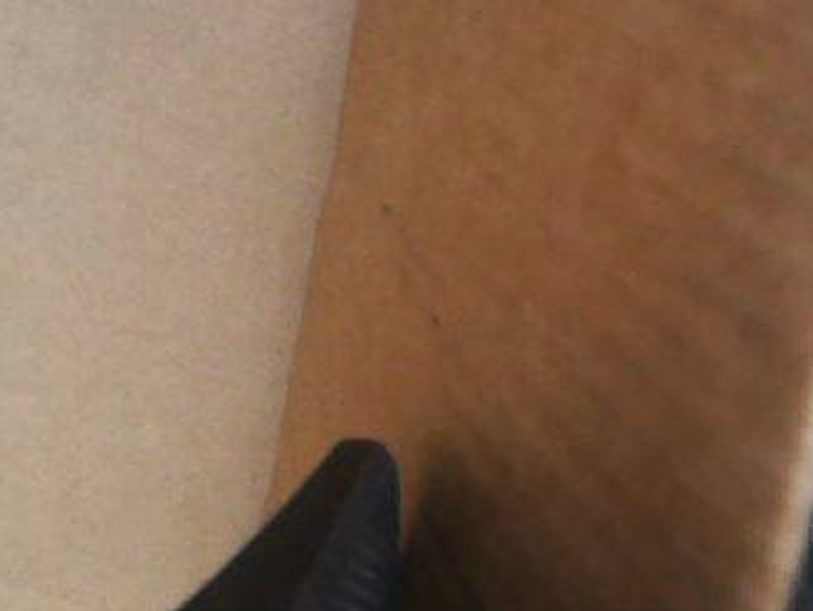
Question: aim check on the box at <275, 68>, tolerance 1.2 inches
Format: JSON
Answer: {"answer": false}

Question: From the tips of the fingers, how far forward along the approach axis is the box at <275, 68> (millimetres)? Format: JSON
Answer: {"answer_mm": 69}

